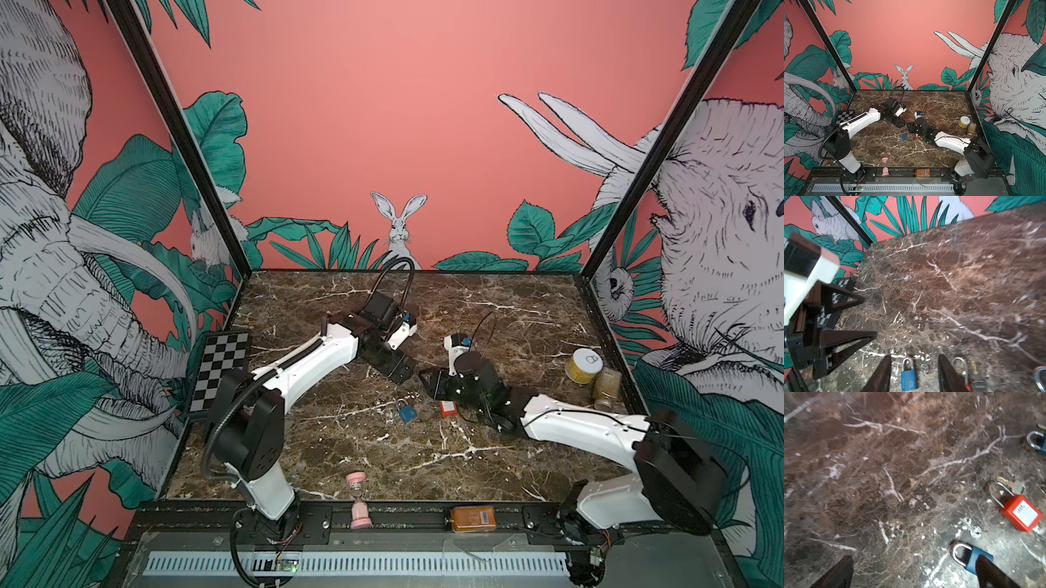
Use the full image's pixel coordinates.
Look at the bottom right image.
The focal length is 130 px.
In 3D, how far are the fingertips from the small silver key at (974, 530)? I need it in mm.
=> The distance separating the small silver key at (974, 530) from the fingertips is 165 millimetres.
